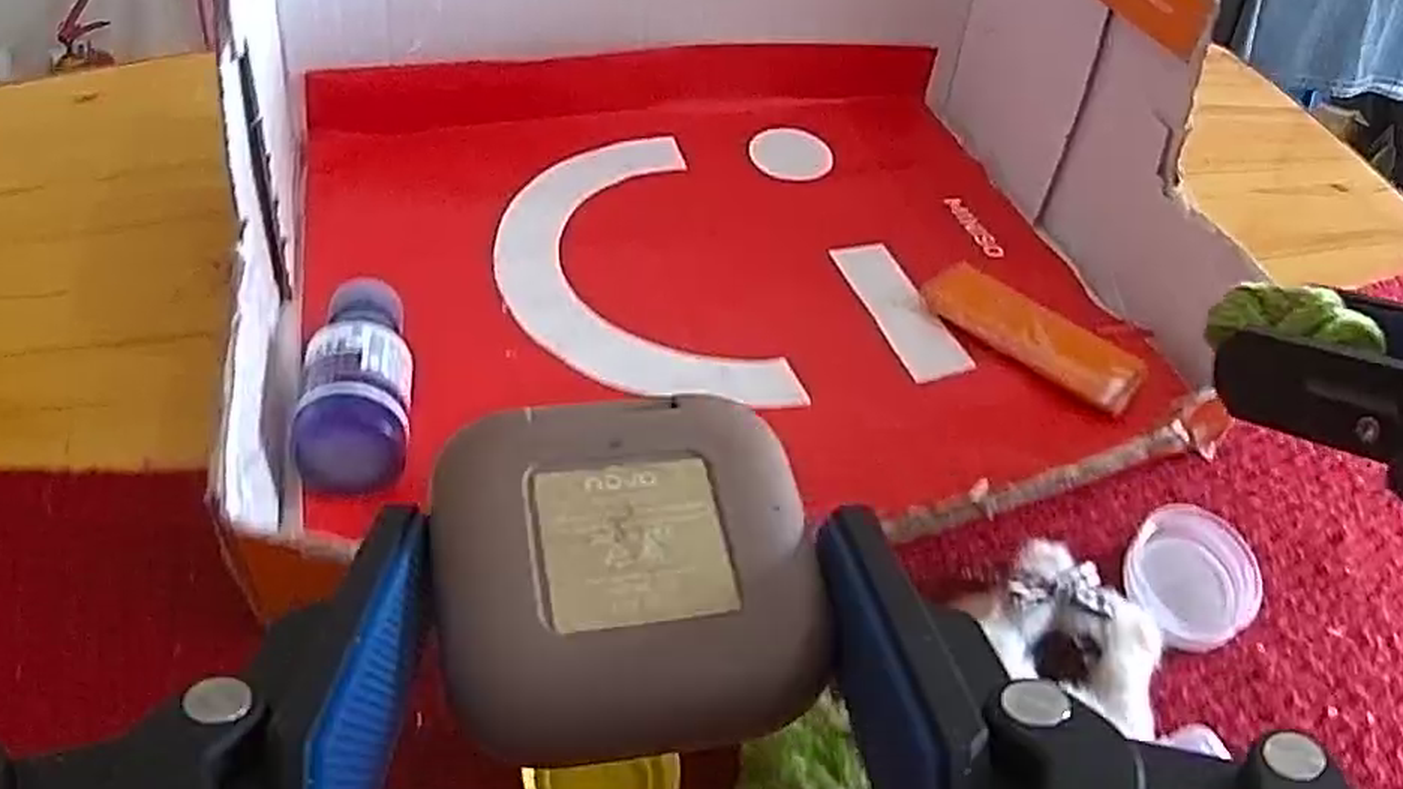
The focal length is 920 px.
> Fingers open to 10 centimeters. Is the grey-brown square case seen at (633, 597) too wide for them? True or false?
False.
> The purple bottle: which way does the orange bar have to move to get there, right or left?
left
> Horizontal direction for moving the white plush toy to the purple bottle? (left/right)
left
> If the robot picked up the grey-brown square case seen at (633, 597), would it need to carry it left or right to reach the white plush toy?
right
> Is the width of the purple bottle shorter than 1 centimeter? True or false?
False.
